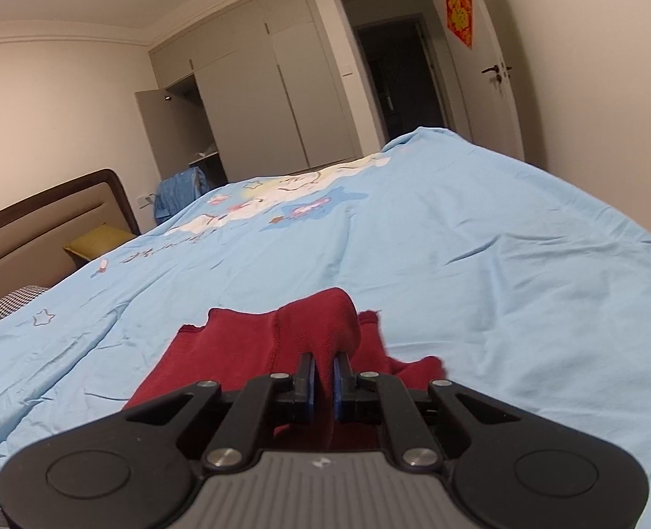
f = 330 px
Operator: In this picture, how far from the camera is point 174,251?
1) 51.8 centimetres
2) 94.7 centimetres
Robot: 2
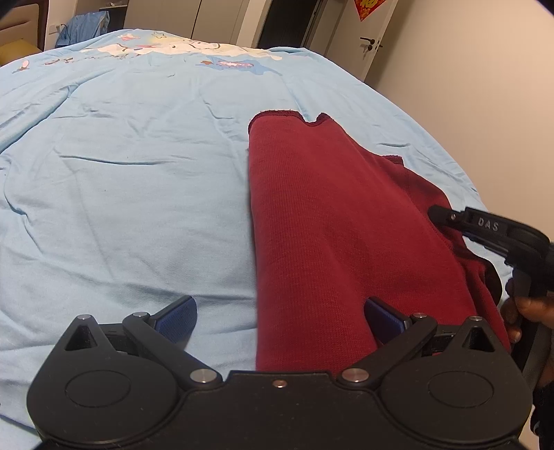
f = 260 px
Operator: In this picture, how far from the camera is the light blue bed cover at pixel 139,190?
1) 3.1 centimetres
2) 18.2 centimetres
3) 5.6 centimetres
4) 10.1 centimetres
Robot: 2
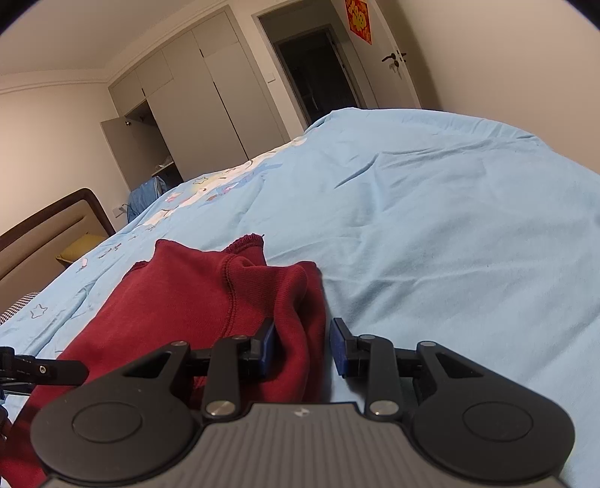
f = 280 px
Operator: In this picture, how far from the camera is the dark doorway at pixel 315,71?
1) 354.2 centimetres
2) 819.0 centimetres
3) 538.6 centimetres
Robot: 1
